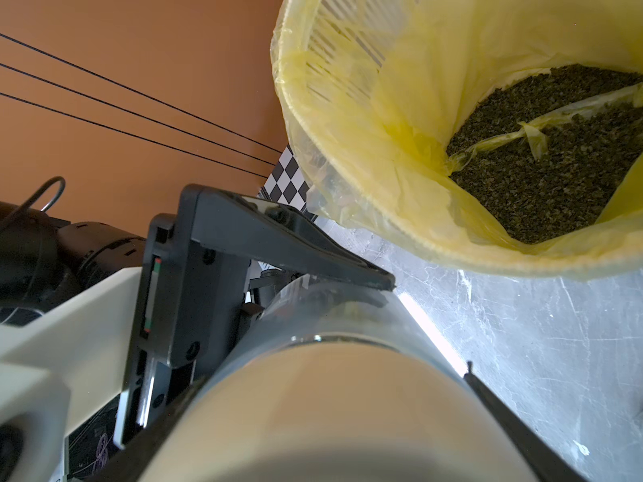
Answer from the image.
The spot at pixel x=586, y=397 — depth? 27.9cm
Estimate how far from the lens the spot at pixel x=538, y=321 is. 31.0cm
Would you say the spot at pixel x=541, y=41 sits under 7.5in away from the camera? nope
